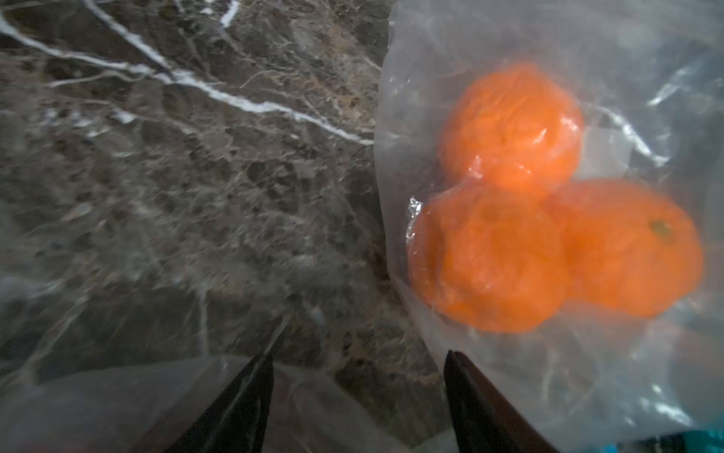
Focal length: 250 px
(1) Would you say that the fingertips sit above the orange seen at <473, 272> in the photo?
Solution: no
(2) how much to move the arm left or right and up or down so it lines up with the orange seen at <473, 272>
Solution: right by 5.2 centimetres, up by 1.9 centimetres
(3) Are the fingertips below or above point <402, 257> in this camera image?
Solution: below
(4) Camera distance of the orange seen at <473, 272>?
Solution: 11.1 centimetres
